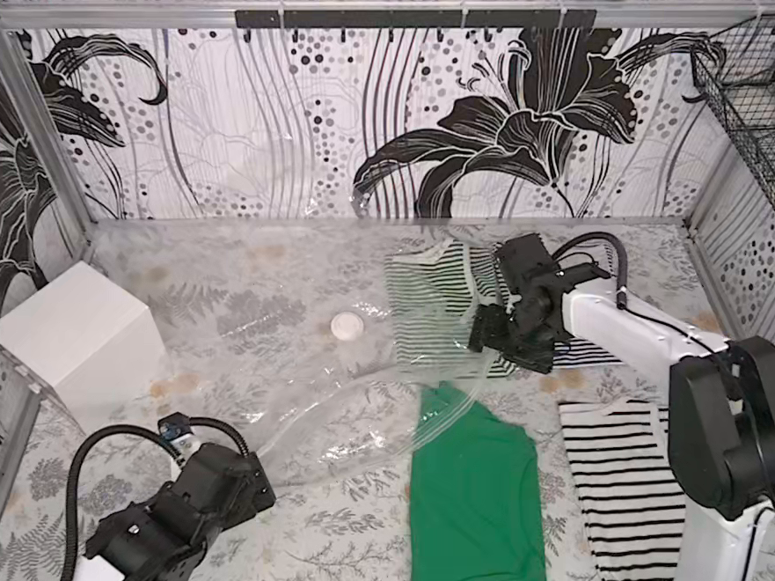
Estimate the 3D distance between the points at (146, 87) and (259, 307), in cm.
40.4
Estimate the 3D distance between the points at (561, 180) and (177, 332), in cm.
75.0
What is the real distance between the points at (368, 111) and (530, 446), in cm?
60.1
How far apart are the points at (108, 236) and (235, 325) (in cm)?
34.0
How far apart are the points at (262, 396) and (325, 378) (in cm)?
10.1
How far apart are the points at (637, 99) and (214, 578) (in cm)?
98.3
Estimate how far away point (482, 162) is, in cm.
117.7
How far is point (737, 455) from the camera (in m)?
0.525
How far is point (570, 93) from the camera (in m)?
1.075
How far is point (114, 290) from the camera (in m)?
0.949
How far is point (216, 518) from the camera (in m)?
0.644
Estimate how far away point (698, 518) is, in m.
0.581
